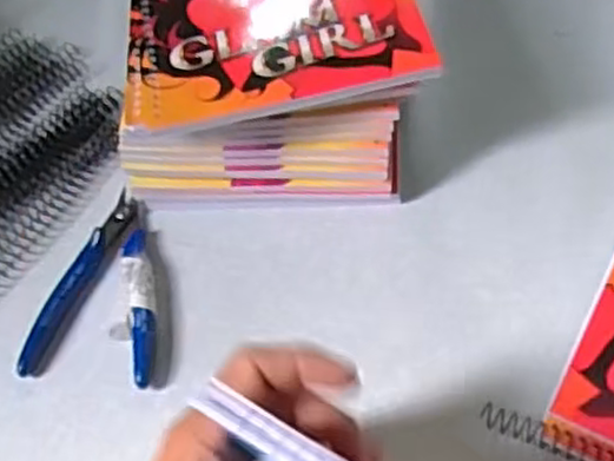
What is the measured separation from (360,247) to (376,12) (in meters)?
0.127

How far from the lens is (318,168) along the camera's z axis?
45.2 cm

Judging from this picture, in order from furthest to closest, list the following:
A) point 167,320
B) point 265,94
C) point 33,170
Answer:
point 33,170, point 167,320, point 265,94

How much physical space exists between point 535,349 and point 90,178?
0.275 meters

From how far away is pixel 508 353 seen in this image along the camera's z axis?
41.1 centimetres

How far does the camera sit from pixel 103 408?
421 mm

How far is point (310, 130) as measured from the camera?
436mm

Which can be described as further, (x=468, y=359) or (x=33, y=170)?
(x=33, y=170)

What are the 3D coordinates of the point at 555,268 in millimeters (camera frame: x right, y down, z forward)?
(130, 20, 435)

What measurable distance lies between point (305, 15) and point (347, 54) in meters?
0.038

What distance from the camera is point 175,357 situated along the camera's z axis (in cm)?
43.3

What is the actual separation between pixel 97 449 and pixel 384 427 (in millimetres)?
140

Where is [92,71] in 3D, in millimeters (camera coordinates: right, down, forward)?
(-144, -107, 557)

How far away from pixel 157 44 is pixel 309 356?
0.654 feet

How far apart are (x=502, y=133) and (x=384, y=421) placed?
18.9 centimetres

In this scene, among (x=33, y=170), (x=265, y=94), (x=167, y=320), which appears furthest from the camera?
(x=33, y=170)

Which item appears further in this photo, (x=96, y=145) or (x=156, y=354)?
(x=96, y=145)

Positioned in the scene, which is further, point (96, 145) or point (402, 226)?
point (96, 145)

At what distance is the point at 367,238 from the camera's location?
465 millimetres

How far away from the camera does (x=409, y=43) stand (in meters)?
0.411

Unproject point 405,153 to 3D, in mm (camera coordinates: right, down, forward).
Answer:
(58, -45, 488)

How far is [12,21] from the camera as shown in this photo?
22.76 inches

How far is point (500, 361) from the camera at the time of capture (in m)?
0.409
